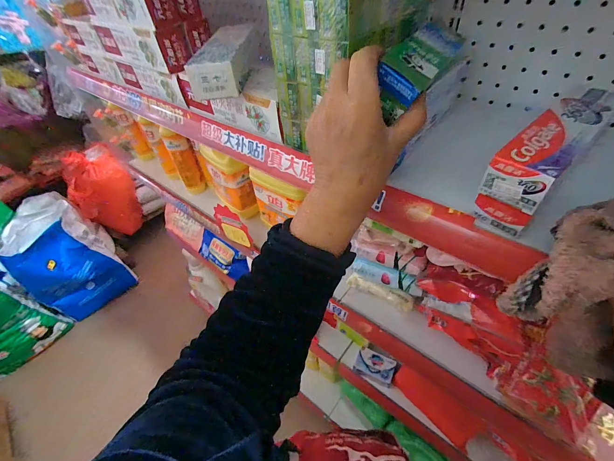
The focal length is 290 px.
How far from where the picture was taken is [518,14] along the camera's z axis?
1.239ft

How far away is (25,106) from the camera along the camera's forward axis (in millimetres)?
1516

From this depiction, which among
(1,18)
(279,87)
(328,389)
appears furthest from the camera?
(1,18)

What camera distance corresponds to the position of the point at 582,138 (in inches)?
9.55

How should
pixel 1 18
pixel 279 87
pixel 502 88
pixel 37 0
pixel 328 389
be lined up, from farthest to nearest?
pixel 1 18 > pixel 328 389 > pixel 37 0 > pixel 502 88 > pixel 279 87

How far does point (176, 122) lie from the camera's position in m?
0.517

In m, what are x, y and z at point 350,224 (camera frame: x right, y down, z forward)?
(0.039, -0.005, 0.253)

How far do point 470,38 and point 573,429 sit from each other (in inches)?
22.20

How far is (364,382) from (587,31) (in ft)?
2.561

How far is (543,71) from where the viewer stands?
0.397 m

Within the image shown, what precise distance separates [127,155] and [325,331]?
0.939m

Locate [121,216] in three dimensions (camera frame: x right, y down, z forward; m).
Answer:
(-1.096, -0.081, 1.707)

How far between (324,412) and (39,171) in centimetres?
214.7

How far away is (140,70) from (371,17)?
1.542 feet

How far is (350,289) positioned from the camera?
57.6 centimetres

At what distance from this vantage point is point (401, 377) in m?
0.715

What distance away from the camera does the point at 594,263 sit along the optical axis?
0.164m

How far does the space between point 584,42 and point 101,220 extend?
1971 millimetres

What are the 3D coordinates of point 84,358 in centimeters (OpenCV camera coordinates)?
(-126.8, 72.9, 163.9)

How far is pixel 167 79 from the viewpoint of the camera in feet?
1.630

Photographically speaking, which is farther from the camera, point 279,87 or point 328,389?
point 328,389

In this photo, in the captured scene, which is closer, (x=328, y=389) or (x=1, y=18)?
(x=328, y=389)

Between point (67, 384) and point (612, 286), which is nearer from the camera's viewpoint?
point (612, 286)
